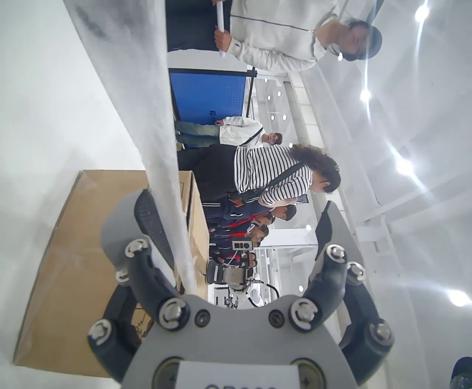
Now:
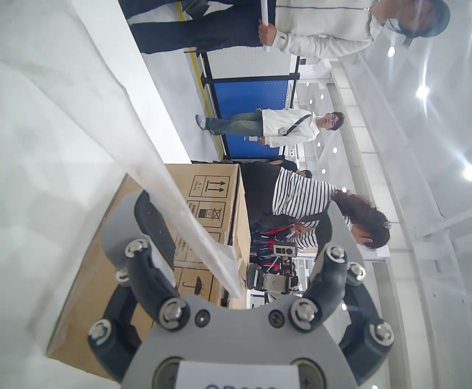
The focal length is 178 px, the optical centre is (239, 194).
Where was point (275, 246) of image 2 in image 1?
[233, 242]
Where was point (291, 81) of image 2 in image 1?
[249, 78]
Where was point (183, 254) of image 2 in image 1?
hidden
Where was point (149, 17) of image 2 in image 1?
out of view
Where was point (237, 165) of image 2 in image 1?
[191, 172]
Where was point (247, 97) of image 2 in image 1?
[206, 90]
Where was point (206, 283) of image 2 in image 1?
hidden
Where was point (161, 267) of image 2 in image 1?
on the gripper
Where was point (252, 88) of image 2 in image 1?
[210, 82]
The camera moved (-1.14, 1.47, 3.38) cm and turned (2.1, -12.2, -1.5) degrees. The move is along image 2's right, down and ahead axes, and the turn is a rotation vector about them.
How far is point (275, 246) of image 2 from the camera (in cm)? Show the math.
In image 1: (233, 242)
Lens distortion: small
Corrected for the turn = (233, 242) rotated by (-2.1, 12.2, 1.5) degrees = (270, 250)
Disparity in x = 270 − 275 = -5 px, too small to triangulate
Estimated depth ≈ 49.9 cm
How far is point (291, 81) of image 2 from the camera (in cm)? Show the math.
In image 1: (249, 78)
Lens distortion: small
Corrected for the turn = (249, 78) rotated by (-2.1, 12.2, 1.5) degrees = (290, 84)
Disparity in y = 84 − 81 = 3 px, too small to triangulate
Estimated depth ≈ 206.9 cm
